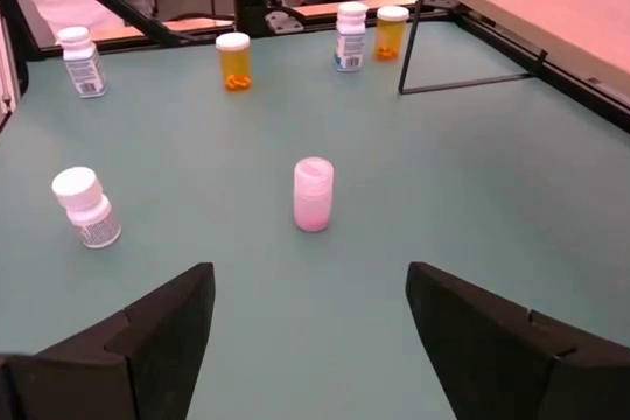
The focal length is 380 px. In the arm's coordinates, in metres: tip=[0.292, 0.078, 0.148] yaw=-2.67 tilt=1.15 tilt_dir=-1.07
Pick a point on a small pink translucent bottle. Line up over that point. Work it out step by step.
Small pink translucent bottle: at (314, 169)
Going straight down, the gripper lands: below the picture
Offset right in the picture: about 0.015 m
Offset up in the picture: about 0.177 m
Picture right, in the arm's axes = (cos(yaw), sin(yaw)) = (cos(-2.67), sin(-2.67)) = (-0.891, -0.454)
Picture up, in the arm's axes = (-sin(yaw), cos(yaw)) = (0.454, -0.891)
Move = offset right * picture right + offset up * picture up = 0.015 * (-0.891, -0.454) + 0.177 * (0.454, -0.891) = (0.067, -0.165) m
New position = tip + move = (0.292, 0.078) + (0.067, -0.165) = (0.359, -0.087) m
Length of the move = sqrt(0.067^2 + (-0.165)^2) = 0.178 m
Already lined up (within 0.02 m)? 0.178 >= 0.02, so no
